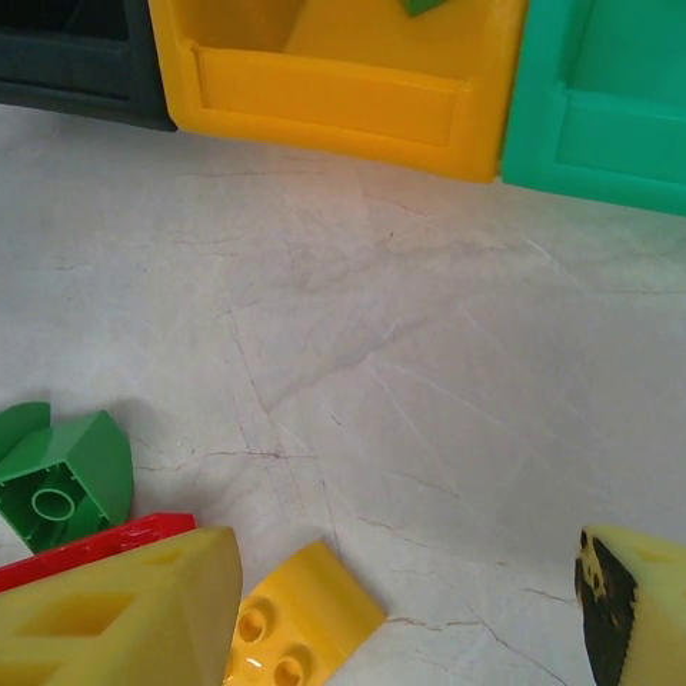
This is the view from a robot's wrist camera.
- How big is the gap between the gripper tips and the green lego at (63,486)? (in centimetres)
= 13.9
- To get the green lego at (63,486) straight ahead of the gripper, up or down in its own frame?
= down
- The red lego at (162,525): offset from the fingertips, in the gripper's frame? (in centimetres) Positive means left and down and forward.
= (7.3, 5.1, 5.9)
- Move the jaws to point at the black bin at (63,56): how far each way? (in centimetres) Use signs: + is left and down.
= (12.8, -7.7)
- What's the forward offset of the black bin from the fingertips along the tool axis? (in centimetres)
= 16.7
